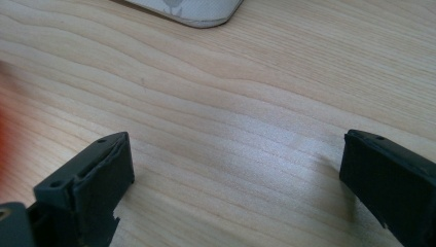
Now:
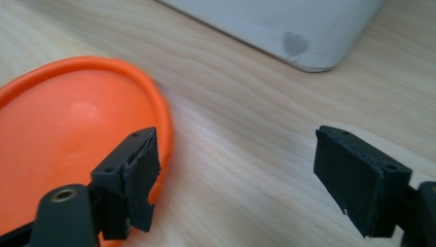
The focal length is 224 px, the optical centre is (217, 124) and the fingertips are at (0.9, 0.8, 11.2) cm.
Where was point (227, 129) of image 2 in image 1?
[94, 107]
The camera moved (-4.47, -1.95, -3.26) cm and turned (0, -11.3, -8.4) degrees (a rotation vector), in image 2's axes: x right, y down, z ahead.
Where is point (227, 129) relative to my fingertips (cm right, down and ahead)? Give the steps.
Match in image 1: (94, 107)
Lens distortion: small
Without the rotation = (94, 107) rotated by (0, 11.3, 8.4) degrees = (150, 95)
Shift in x = 150 − 227 = -77 px
Pixels from centre = 150 − 217 = -67 px
Depth = (focal length × move right − pixels from centre × move ahead) / shift = (224 × (-4.47) − (-67) × (-3.26)) / (-77) = (-1001.28 − 218.42) / (-77) = -1219.7 / (-77) = 15.8 cm
Right of the camera = (x − centre x) × depth / focal length = (227 − 217) × 15.8 / 224 = 0.7 cm
Down from the camera = (y − centre y) × depth / focal length = (129 − 124) × 15.8 / 224 = 0.4 cm
Offset = (right, down, depth) − fingertips = (0.7, 0.4, 15.8) − (0.9, 0.8, 11.2) = (-0.2, -0.4, 4.6) cm
Between the fingers? no
